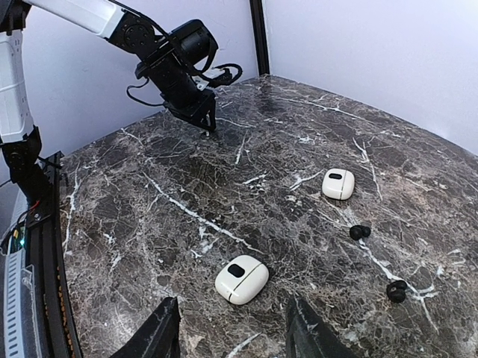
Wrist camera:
forward end effector travel left to the white charging case at (241, 280) - 112 mm
the white charging case at (241, 280) sideways distance from gripper - Right 9 mm
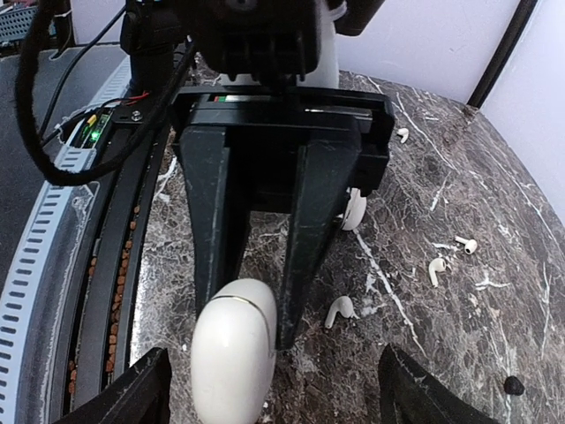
forward end effector travel left to the white earbud at (438, 265) - 171 mm
the white earbud at (438, 265) sideways distance from gripper - Right 172 mm
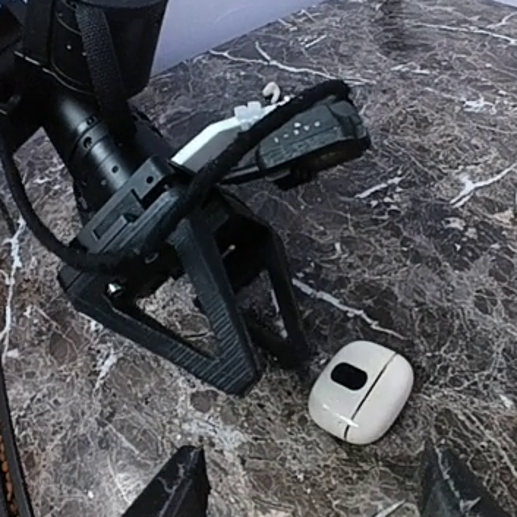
forward end effector travel left to the white charging case at (359, 396) - 110 mm
the white charging case at (359, 396) sideways distance from gripper - Right 23 mm
